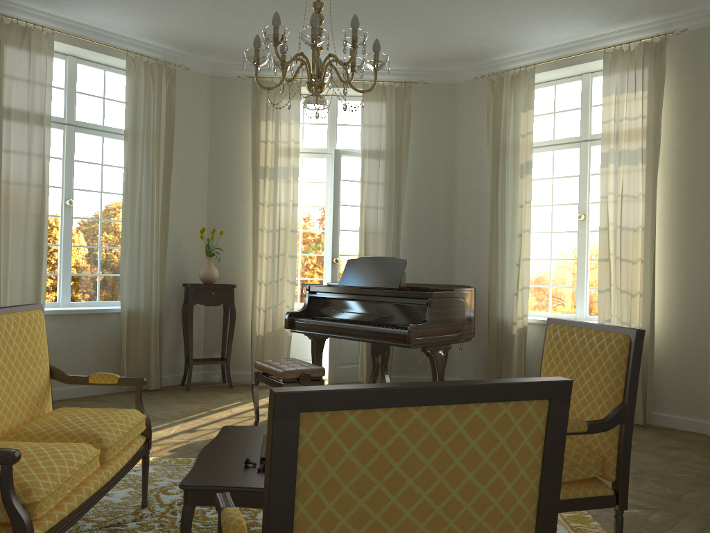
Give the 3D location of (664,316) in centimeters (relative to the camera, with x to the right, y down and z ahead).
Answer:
(276, 44, 548)

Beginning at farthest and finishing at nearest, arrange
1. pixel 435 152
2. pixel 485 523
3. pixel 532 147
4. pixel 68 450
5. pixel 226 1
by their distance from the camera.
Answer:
pixel 435 152, pixel 532 147, pixel 226 1, pixel 68 450, pixel 485 523

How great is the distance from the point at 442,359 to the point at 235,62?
13.6 feet

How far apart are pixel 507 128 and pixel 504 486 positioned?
5.62 meters

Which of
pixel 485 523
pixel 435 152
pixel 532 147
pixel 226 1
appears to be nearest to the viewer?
pixel 485 523

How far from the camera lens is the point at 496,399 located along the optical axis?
4.21 ft

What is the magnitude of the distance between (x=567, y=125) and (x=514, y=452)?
19.0 ft

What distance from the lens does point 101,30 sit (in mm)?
6026

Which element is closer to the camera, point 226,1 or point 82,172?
point 226,1

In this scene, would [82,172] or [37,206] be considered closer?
[37,206]

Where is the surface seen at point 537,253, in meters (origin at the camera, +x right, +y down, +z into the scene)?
(1.98, -0.14, 6.68)

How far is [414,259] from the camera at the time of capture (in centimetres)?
708

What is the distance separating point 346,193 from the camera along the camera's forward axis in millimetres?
7152

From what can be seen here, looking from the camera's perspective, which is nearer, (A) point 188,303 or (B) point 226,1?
(B) point 226,1

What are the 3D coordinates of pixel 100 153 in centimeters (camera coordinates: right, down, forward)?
(-267, -118, 646)

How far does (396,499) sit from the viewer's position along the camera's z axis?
125 cm

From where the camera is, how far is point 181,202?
6.80m

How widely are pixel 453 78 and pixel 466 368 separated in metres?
3.30

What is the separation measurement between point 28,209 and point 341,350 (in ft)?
11.6

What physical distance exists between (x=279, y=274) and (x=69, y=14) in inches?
128

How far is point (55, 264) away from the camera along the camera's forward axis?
6.15 metres

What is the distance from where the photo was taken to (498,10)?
5337mm

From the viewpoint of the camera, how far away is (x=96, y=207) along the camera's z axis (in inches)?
253
